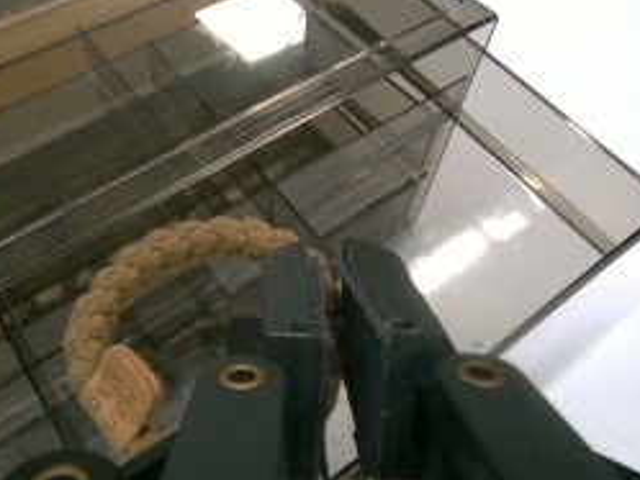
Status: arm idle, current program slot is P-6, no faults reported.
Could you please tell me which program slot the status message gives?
The current program slot is P-6.

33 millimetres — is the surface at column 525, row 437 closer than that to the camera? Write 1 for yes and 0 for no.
0

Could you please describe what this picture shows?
Dark gripper fingers are at a braided tan rope ring with a tan tag, in front of a clear, smoky plastic organizer with compartments on a white surface.

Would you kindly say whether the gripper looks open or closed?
Nearly or fully closed.

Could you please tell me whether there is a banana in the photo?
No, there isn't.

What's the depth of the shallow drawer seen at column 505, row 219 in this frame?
The shallow drawer seen at column 505, row 219 sits 259 millimetres from the camera.

